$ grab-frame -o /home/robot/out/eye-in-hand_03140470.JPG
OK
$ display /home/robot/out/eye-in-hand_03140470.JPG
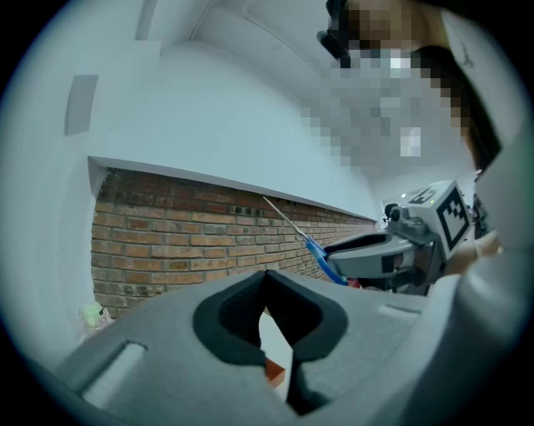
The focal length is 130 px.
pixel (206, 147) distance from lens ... 523 mm.
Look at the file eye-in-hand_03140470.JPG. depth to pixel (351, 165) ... 2362 mm.
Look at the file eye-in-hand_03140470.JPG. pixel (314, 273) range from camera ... 1054 mm.
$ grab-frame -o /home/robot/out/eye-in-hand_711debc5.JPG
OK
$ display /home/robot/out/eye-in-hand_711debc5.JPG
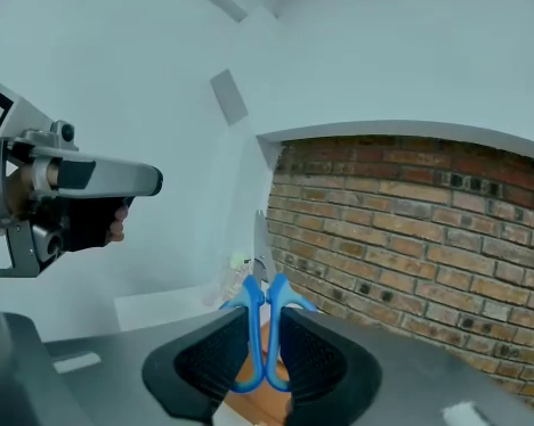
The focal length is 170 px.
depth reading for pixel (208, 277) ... 682 mm.
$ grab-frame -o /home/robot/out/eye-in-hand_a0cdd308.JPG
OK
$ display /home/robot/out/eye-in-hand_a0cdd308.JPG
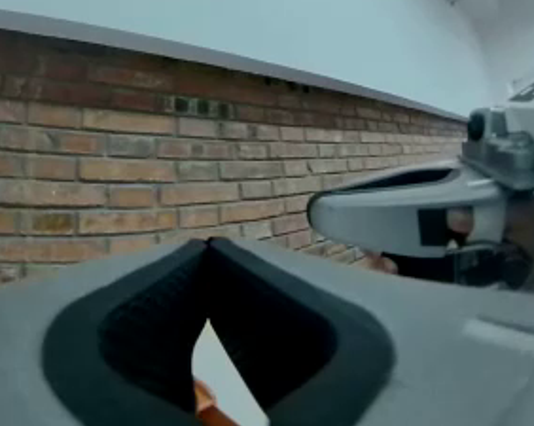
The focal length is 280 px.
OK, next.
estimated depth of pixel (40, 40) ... 430 mm.
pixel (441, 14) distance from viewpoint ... 2131 mm.
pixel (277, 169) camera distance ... 930 mm.
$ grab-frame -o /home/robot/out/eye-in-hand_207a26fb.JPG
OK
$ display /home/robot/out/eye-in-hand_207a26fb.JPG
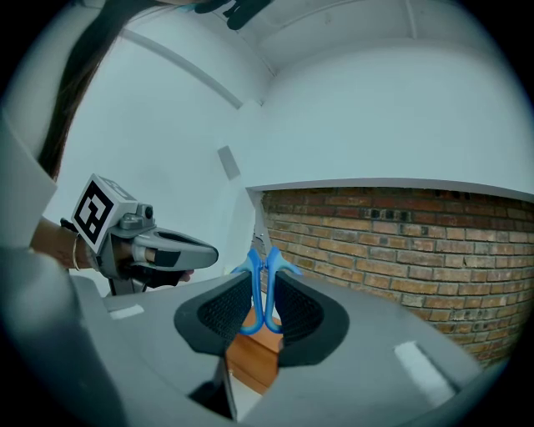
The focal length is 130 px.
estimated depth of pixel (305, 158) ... 610 mm.
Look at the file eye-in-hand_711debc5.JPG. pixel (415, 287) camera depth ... 409 mm.
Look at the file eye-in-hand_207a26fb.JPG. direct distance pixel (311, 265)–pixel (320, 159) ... 535 mm.
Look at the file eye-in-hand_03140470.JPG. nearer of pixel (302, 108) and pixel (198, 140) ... Pixel (198, 140).
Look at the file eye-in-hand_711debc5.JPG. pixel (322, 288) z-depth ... 611 mm.
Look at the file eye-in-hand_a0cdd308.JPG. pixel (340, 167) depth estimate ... 1158 mm.
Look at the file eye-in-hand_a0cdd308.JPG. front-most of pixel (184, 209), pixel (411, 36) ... Pixel (184, 209).
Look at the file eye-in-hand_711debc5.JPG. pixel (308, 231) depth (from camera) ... 686 mm.
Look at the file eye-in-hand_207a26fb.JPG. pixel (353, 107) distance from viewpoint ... 481 mm.
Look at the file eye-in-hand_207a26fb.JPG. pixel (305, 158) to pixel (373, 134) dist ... 348 mm.
